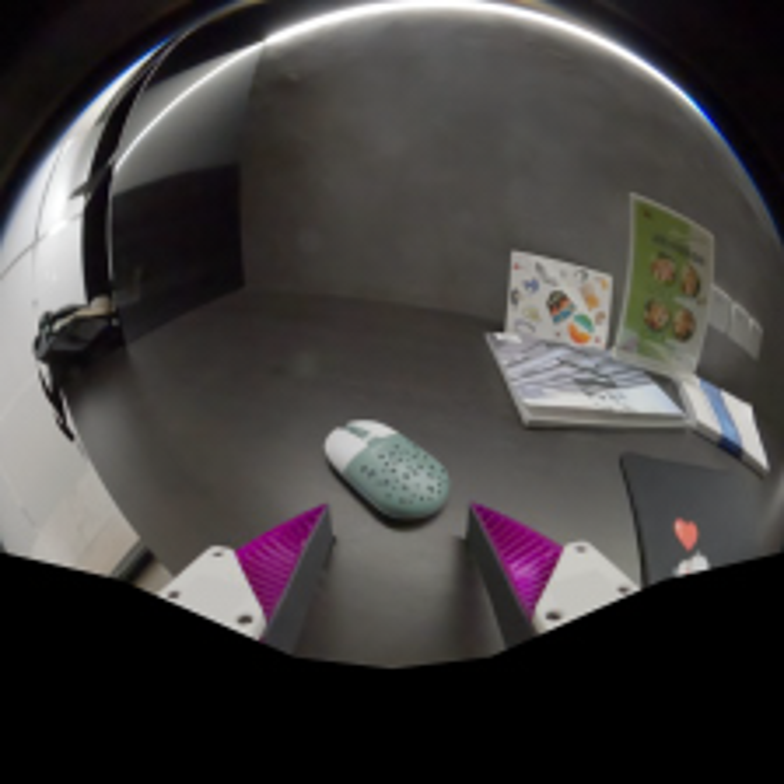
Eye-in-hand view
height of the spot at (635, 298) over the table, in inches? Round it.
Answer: 5
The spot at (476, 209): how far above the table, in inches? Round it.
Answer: 9
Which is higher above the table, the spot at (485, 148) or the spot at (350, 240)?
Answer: spot at (485, 148)
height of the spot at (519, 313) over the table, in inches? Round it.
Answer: 2
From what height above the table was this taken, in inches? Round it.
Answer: 7
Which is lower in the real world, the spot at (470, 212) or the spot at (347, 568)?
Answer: spot at (347, 568)
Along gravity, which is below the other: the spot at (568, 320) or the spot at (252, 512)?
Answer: spot at (252, 512)
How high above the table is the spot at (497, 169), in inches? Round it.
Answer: 12
